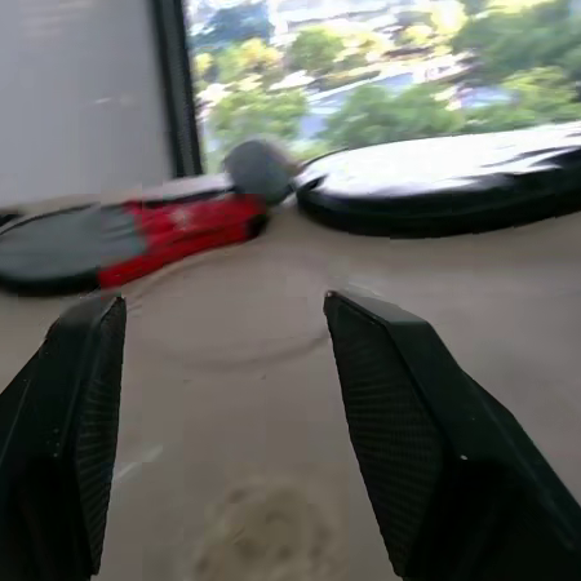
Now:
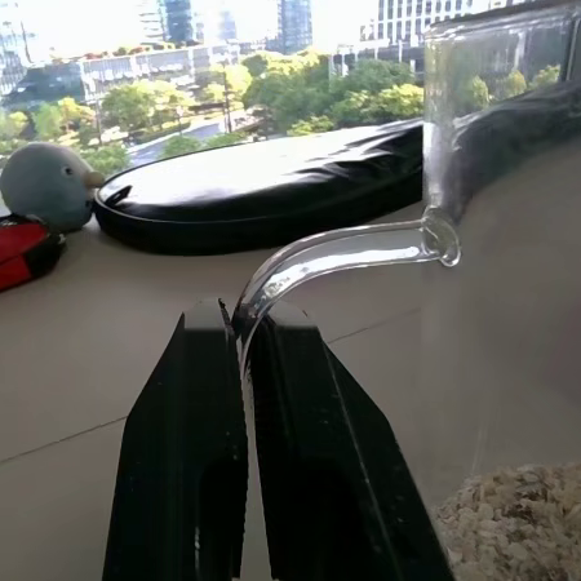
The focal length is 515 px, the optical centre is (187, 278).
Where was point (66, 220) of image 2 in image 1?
[272, 197]
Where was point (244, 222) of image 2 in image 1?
[408, 218]
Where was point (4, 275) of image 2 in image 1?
[229, 235]
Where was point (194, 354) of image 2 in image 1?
on the gripper
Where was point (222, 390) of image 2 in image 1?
on the gripper
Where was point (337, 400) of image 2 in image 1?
on the gripper
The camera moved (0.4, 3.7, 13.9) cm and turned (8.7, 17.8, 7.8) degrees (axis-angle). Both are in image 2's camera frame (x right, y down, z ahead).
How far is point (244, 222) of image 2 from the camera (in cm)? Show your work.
Match in image 1: (408, 218)
Lens distortion: small
With the camera's turn undone = (408, 218) rotated by (-8.7, -17.8, -7.8) degrees = (231, 282)
Shift in y = 282 - 222 = 60 px
Pixels from centre = 282 - 278 = 4 px
Depth = (focal length · move down - pixels from centre · move ahead) / shift = (515 · 3.7 - 4 · 13.9) / 60 = (1905.5 - 55.6) / 60 = 1849.9 / 60 = 30.8 cm
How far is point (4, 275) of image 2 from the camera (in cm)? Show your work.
Match in image 1: (229, 235)
Lens distortion: small
With the camera's turn undone = (229, 235) rotated by (-8.7, -17.8, -7.8) degrees = (66, 319)
Shift in x = 66 - 4 = 62 px
Pixels from centre = 66 - 187 = -121 px
Depth = (focal length · move right - pixels from centre · move ahead) / shift = (515 · 0.4 - (-121) · 13.9) / 62 = (206 - (-1681.9)) / 62 = 1887.9 / 62 = 30.5 cm
